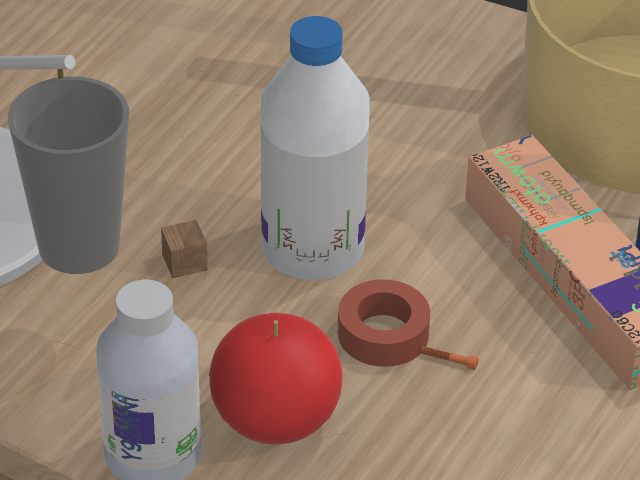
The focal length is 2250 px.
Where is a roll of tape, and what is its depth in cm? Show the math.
Pixel: (383, 341)
Edges: (338, 323), (429, 323)
Span in the image = 429 - 338 = 91 px
Actual span ≈ 5.3 cm
Distance = focal length · actual span / span in the image = 2250 · 5.3 / 91 = 131.0 cm
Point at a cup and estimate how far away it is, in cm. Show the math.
Pixel: (72, 179)
Edges: (68, 77), (68, 273)
Span in the image = 273 - 77 = 196 px
Actual span ≈ 11.2 cm
Distance = focal length · actual span / span in the image = 2250 · 11.2 / 196 = 128.6 cm
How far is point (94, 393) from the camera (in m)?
1.303
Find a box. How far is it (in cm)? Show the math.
Pixel: (563, 246)
Edges: (539, 284), (612, 221)
Span in the image = √((612 - 539)² + (284 - 221)²) = 96 px
Actual span ≈ 5.9 cm
Distance = focal length · actual span / span in the image = 2250 · 5.9 / 96 = 138.3 cm
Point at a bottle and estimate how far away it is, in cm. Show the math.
Pixel: (149, 387)
Edges: (98, 381), (198, 378)
Span in the image = √((198 - 98)² + (381 - 378)²) = 100 px
Actual span ≈ 5.4 cm
Distance = focal length · actual span / span in the image = 2250 · 5.4 / 100 = 121.5 cm
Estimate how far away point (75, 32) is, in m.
1.554
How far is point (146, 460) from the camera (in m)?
1.236
